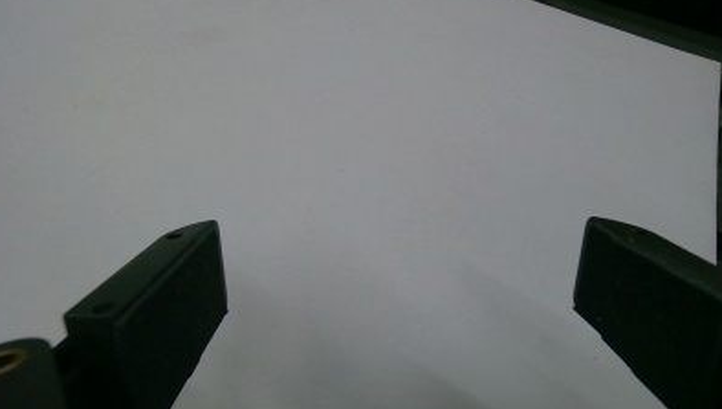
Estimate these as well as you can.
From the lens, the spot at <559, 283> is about 158 mm away.
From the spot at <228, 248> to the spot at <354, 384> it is 67 mm.
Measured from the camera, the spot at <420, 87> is 251 mm away.
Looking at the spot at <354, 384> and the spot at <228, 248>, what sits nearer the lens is the spot at <354, 384>.
